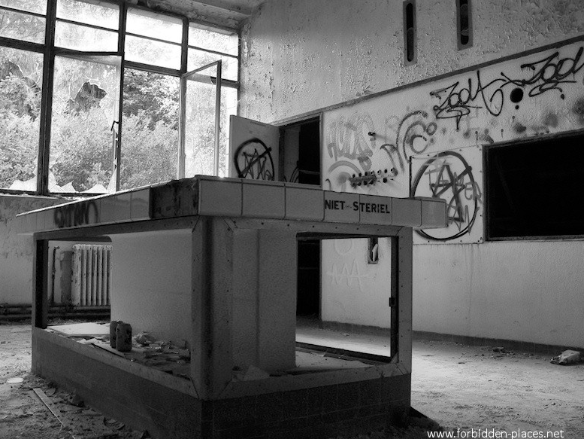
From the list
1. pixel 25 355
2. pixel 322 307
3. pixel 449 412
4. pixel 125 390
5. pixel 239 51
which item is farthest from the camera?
pixel 239 51

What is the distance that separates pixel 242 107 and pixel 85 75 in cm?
234

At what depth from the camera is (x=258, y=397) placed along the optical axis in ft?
6.95

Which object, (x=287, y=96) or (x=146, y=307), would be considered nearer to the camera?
(x=146, y=307)

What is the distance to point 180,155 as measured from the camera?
8.46 meters

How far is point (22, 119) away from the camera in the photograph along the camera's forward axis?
7.36 metres

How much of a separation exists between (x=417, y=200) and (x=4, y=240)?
6.31 metres

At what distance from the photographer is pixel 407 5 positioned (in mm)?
6378

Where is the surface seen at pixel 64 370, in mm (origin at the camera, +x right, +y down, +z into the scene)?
(-1316, 868, 3295)

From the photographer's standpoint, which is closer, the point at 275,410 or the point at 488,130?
the point at 275,410

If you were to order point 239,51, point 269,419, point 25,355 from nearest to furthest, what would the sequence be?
point 269,419, point 25,355, point 239,51

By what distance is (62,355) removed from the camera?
332cm

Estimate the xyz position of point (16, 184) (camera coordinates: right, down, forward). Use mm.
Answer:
(-3565, -457, 7368)

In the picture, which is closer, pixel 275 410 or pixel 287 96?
pixel 275 410

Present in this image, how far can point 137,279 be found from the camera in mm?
3312

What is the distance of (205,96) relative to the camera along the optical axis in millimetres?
8662

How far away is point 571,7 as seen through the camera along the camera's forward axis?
194 inches

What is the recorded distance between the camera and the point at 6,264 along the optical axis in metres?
7.28

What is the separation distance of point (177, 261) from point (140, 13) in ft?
21.3

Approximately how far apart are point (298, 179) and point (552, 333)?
14.6 ft

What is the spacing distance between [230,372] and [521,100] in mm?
4317

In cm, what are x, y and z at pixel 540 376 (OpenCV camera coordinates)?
(179, 113, 411)

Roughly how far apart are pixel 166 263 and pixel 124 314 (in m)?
0.72
